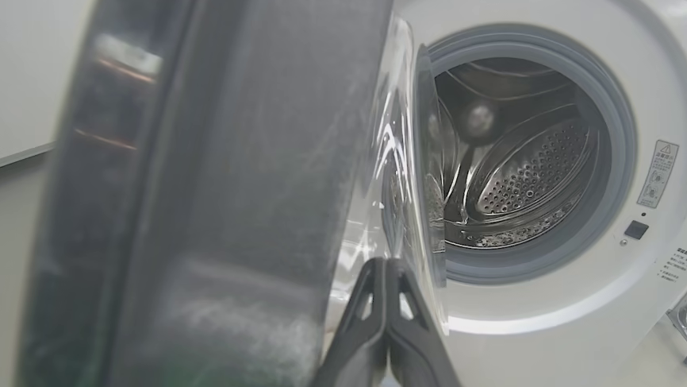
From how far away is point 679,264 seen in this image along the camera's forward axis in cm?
43.1

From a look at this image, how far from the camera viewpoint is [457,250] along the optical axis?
548mm

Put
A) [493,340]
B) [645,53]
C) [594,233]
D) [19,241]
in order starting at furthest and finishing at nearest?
[19,241]
[493,340]
[594,233]
[645,53]

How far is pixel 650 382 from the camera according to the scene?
0.883 m

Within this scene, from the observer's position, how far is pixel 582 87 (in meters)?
0.411

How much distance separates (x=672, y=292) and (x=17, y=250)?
1094 mm

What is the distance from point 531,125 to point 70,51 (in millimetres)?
1050

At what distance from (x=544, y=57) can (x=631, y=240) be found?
0.254 m

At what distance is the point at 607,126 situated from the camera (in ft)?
1.381

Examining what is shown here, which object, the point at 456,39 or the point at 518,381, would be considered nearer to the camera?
the point at 456,39

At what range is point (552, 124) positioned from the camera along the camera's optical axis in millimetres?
472

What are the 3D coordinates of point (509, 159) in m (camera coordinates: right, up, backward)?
(0.221, 0.046, -0.506)

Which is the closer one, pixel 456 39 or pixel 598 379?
pixel 456 39

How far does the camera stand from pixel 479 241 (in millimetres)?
544

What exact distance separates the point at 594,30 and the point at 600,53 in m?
0.025

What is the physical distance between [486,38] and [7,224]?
3.166ft

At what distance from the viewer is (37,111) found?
3.189 feet

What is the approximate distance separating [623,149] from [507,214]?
0.530 ft

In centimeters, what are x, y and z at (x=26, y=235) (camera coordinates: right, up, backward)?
(-63.3, -8.5, -81.6)

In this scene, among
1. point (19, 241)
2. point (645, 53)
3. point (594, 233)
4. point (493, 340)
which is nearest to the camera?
point (645, 53)

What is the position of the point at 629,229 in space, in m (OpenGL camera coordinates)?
(0.356, -0.043, -0.451)

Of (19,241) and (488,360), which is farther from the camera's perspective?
(19,241)

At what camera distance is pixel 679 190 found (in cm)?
41.5
